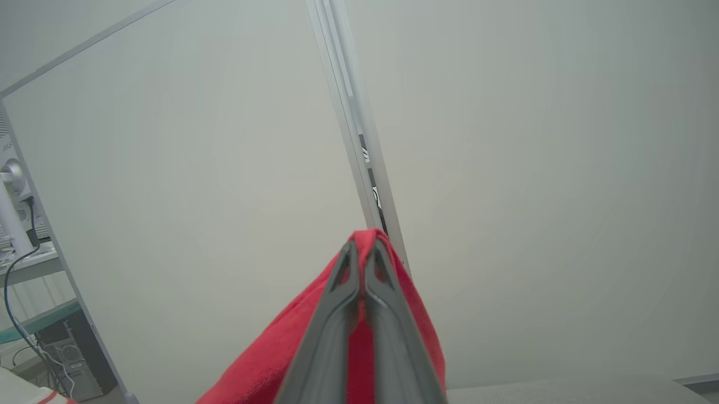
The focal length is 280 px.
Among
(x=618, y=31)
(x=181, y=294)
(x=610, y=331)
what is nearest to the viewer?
(x=618, y=31)

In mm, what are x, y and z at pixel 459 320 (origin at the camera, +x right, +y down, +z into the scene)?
(247, 240, 680)

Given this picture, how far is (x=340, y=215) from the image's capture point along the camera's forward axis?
2.201ft

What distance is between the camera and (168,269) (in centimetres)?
78.5

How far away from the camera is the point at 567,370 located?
64.7cm

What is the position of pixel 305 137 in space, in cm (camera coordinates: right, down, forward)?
(-12.4, -19.8, 64.1)

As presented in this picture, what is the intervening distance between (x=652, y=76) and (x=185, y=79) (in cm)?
98.7

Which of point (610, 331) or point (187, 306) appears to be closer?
point (610, 331)

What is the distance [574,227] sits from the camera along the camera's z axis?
0.581 meters

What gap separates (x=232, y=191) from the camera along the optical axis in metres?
0.701

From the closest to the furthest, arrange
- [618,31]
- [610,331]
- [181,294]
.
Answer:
[618,31] → [610,331] → [181,294]

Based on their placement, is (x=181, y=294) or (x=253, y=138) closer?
(x=253, y=138)

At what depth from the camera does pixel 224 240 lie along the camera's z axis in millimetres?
736

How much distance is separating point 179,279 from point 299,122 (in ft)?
1.851

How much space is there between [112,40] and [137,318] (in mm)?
777

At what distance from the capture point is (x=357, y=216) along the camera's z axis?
66.5 cm

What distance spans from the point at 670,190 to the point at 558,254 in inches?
9.55

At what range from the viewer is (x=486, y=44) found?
1.769 feet

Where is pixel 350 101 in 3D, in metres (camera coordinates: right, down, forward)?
(-0.018, -0.263, 0.602)

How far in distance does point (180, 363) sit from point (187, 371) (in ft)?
0.110

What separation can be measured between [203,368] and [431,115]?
3.148ft

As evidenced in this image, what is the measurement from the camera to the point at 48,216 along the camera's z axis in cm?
82.4
